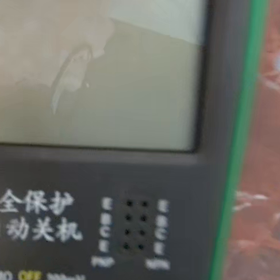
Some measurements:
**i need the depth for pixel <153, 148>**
8.2 centimeters.

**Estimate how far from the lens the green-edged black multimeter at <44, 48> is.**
7.5 centimeters.

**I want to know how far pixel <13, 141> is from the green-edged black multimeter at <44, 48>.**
1.8 centimeters.

